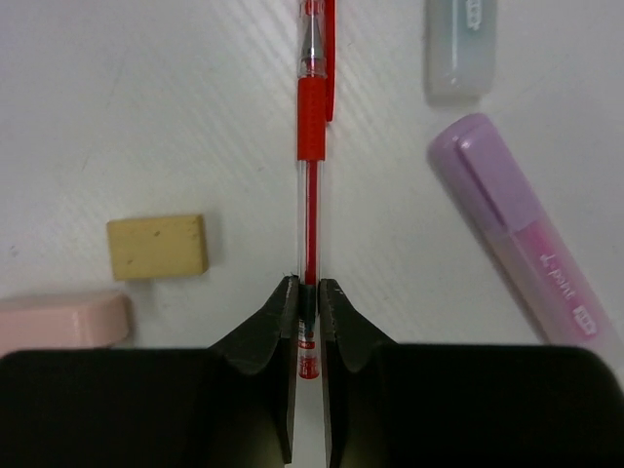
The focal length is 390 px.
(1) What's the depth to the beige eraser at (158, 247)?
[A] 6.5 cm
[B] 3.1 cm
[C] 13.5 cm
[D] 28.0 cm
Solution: C
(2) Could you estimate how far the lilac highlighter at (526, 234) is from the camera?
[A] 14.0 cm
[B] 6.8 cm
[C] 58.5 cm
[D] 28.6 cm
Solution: A
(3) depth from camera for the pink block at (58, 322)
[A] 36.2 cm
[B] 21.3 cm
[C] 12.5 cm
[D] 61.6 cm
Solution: C
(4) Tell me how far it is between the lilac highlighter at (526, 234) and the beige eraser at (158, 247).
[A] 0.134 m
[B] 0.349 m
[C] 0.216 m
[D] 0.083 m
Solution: A
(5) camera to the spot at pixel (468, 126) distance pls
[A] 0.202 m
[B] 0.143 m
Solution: B
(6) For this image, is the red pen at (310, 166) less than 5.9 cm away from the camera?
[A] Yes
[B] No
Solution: B
